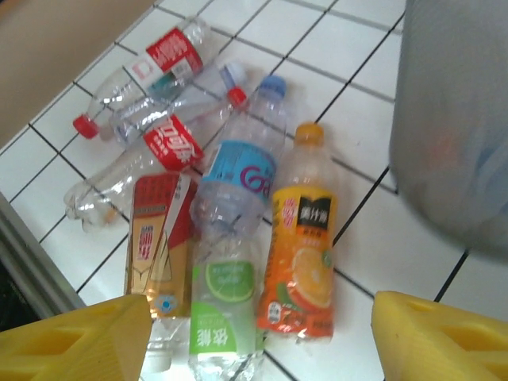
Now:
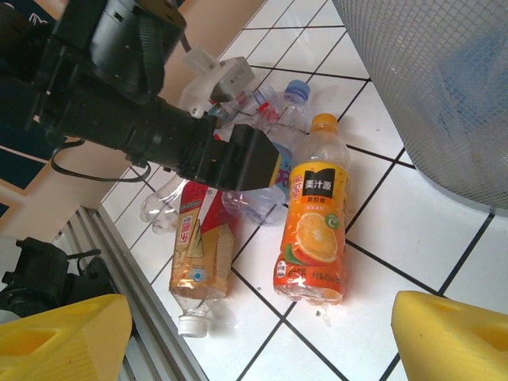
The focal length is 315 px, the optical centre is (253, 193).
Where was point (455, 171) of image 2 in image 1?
[457, 221]
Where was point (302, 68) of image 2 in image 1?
[271, 47]
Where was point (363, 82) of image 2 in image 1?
[342, 85]
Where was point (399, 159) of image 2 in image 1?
[381, 181]
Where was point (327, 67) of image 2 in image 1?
[301, 54]
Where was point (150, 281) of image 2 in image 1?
[76, 288]
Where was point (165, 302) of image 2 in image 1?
hidden
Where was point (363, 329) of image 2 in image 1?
[346, 360]
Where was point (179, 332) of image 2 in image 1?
hidden
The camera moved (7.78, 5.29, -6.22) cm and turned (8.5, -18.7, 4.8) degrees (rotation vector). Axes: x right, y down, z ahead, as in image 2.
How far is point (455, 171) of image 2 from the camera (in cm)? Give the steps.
Match in image 1: (457, 221)
Lens distortion: small
Corrected for the turn = (457, 221) rotated by (-8.5, 18.7, -4.8) degrees = (665, 259)
Parallax in x = 665 - 455 = 210 px
Pixels from centre = 665 - 253 = 412 px
Depth = (focal length * move right - pixels from centre * move ahead) / parallax = (315 * 7.78 - 412 * (-6.22)) / 210 = (2450.7 - (-2562.64)) / 210 = 5013.34 / 210 = 23.9 cm
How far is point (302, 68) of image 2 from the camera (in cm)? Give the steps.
Match in image 1: (271, 47)
Lens distortion: small
Corrected for the turn = (271, 47) rotated by (-8.5, 18.7, -4.8) degrees = (365, 88)
Parallax in x = 365 - 302 = 63 px
Pixels from centre = 365 - 253 = 112 px
Depth = (focal length * move right - pixels from centre * move ahead) / parallax = (315 * 7.78 - 112 * (-6.22)) / 63 = (2450.7 - (-696.64)) / 63 = 3147.34 / 63 = 50.0 cm
